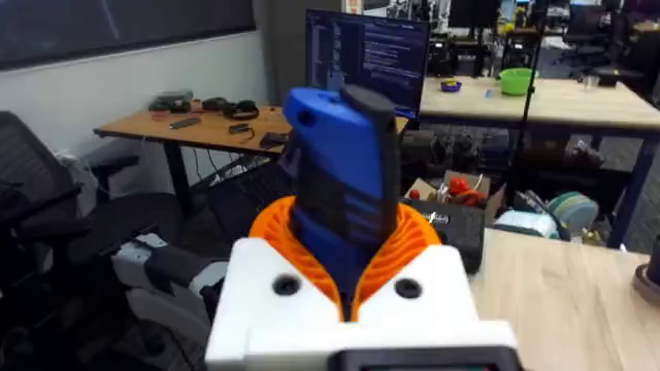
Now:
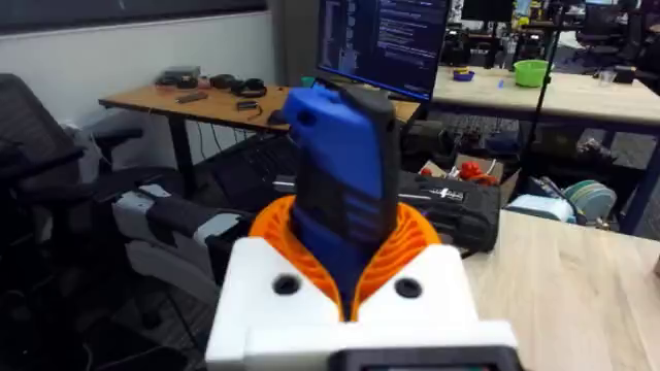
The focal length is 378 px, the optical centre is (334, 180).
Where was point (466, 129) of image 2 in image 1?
[458, 136]
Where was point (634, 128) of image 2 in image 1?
[619, 132]
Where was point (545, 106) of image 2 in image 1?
[531, 115]
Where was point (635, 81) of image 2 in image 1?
[618, 84]
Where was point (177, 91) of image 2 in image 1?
[171, 116]
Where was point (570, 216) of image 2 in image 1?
[553, 232]
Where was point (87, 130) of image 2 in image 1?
[83, 160]
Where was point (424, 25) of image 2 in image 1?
[407, 47]
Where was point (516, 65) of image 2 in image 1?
[501, 74]
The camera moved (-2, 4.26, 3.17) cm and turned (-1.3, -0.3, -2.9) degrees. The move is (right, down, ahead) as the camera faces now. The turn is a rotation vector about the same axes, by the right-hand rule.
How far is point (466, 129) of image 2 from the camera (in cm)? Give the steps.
In image 1: (458, 136)
Lens distortion: small
Corrected for the turn = (458, 136) rotated by (1.3, 0.3, 2.9) degrees = (463, 134)
Parallax in y = 134 − 129 = 5 px, too small to triangulate
Depth by eye ≈ 286.9 cm
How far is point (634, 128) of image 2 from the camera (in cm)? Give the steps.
In image 1: (619, 132)
Lens distortion: small
Corrected for the turn = (619, 132) rotated by (1.3, 0.3, 2.9) degrees = (625, 138)
Parallax in y = 138 − 128 = 10 px
Pixels from centre = 138 − 180 = -42 px
Depth = (focal length × move down − pixels from centre × move ahead) ÷ parallax = (378 × 4.26 − (-42) × 3.17) ÷ 10 = (1610.28 − (-133.14)) ÷ 10 = 1743.42 ÷ 10 = 174.3 cm
